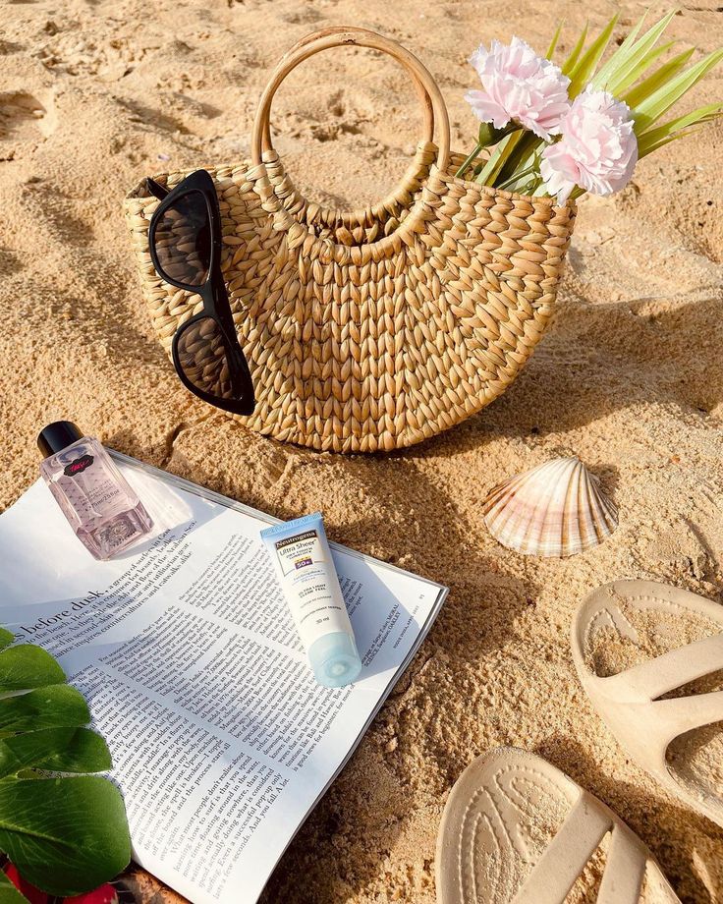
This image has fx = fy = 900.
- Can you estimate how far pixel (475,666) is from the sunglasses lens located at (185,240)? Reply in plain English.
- Taking depth into account, the sunglasses lens located at (185,240) and pixel (475,666) are 29.8 cm apart.
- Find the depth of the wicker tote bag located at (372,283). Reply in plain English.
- Along the camera's viewing axis, the wicker tote bag located at (372,283) is 55.6 cm out.
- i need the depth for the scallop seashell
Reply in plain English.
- In this image, the depth of the scallop seashell is roughly 58.3 cm.
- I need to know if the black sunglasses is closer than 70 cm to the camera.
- yes
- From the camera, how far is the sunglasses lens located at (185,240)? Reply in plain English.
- The sunglasses lens located at (185,240) appears at a camera distance of 52.4 cm.
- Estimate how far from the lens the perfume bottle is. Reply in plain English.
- The camera sees the perfume bottle at a depth of 55.7 cm.
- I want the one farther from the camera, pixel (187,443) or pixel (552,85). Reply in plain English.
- Between pixel (552,85) and pixel (187,443), the one that lies farther from the camera is pixel (187,443).
